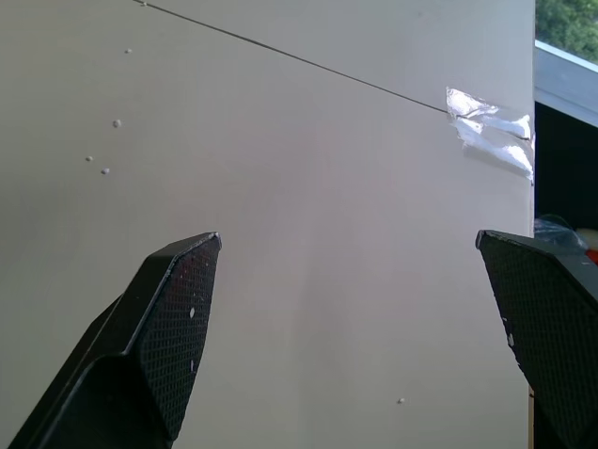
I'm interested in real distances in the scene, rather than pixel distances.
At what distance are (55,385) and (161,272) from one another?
24mm

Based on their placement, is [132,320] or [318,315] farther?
[318,315]

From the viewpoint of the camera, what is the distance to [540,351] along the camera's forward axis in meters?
0.07

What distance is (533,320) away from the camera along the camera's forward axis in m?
0.08

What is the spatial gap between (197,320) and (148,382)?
0.076 ft

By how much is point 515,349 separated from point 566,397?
1.7 cm

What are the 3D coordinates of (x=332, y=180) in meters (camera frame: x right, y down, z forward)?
(0.019, -0.024, 0.206)

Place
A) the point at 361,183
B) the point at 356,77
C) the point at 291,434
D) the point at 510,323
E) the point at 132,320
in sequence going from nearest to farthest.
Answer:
the point at 132,320 < the point at 510,323 < the point at 291,434 < the point at 361,183 < the point at 356,77

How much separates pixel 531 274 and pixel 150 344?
0.07 m

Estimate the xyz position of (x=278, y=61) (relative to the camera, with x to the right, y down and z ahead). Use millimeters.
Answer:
(-13, -107, 244)

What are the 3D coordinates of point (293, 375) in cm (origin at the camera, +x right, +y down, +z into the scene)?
(-0.2, 6.1, 15.0)

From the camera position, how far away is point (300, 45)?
256mm

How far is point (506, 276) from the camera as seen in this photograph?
0.09 meters

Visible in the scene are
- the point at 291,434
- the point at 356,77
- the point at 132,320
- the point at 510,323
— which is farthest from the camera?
the point at 356,77

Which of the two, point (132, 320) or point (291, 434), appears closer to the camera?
point (132, 320)

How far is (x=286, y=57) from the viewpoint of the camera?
9.74 inches

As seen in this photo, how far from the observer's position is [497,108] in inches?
10.82

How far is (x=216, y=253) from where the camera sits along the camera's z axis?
100 millimetres

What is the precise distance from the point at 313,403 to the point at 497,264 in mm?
92

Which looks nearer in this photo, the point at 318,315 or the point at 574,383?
the point at 574,383

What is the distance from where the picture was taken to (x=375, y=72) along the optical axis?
0.857ft

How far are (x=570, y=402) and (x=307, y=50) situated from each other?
24.7cm

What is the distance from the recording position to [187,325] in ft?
0.25
